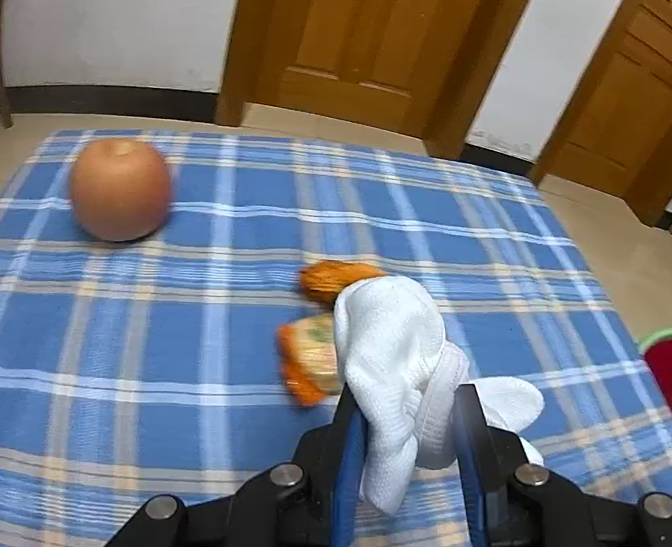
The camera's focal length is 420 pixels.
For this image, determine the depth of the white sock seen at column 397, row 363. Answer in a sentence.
The white sock seen at column 397, row 363 sits 11.5 cm from the camera.
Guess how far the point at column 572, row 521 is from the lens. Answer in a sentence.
The point at column 572, row 521 is at a depth of 5.7 cm.
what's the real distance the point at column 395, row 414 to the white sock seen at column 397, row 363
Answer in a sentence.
From the point at column 395, row 414 to the white sock seen at column 397, row 363 it is 1.5 cm.
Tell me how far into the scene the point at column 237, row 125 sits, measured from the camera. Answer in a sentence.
The camera sees the point at column 237, row 125 at a depth of 159.2 cm.
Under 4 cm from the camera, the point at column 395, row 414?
No.
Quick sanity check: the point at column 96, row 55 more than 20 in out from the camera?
Yes.
